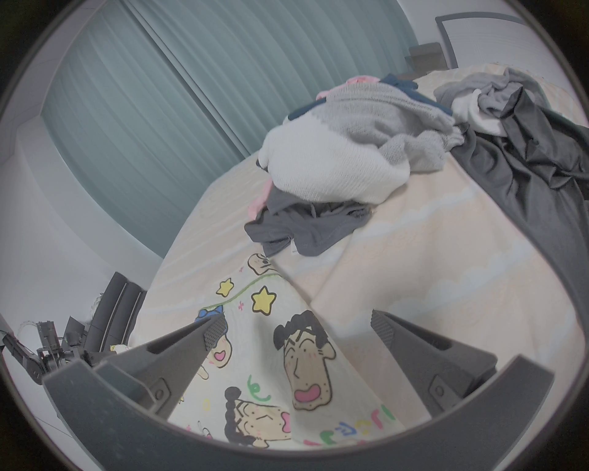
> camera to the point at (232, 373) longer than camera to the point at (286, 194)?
no
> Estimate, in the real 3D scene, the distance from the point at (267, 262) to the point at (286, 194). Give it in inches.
2.8 inches
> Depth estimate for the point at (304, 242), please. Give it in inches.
6.4 inches
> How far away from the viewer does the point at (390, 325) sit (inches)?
2.6 inches
